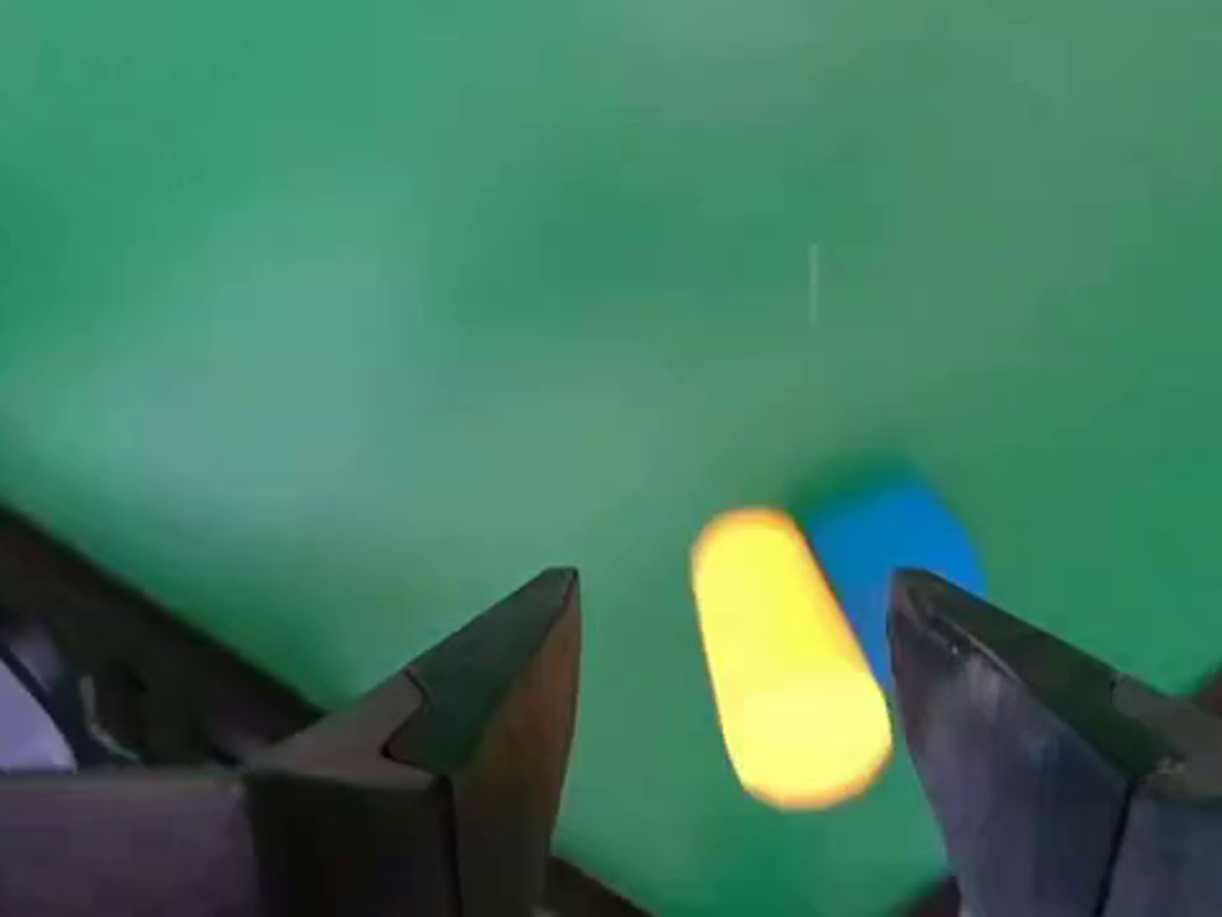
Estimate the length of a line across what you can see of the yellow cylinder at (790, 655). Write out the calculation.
Real size: about 2.7 cm
Opposite edges: (710, 676), (853, 640)
Apparent size = sqrt((853 - 710)^2 + (676 - 640)^2) = 147 px
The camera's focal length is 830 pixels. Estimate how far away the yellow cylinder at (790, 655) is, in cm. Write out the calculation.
Distance from the camera = focal length * real size / apparent size = 830 * 2.7 / 147 = 15.2 cm
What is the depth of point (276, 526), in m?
0.193
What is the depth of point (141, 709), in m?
0.176
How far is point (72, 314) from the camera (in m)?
0.170
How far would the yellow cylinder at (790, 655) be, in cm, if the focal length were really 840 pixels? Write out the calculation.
Distance from the camera = focal length * real size / apparent size = 840 * 2.7 / 147 = 15.4 cm
